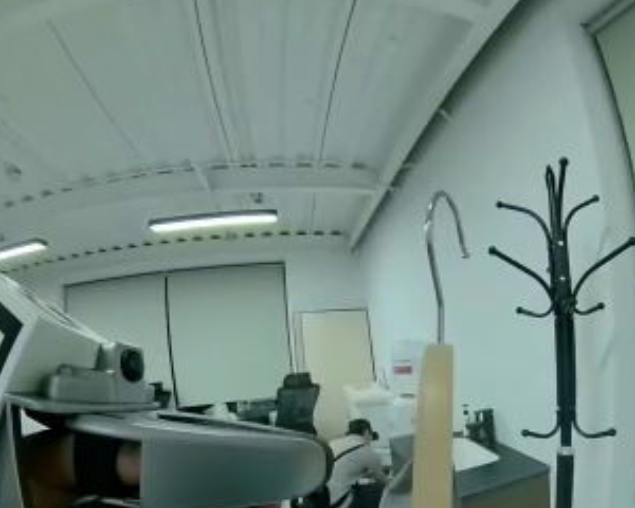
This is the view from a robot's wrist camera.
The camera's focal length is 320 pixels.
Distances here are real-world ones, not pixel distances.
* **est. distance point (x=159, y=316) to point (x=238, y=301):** 1.25 meters.
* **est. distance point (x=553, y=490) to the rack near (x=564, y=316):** 0.87 meters.
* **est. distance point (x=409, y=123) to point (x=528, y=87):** 0.95 meters.
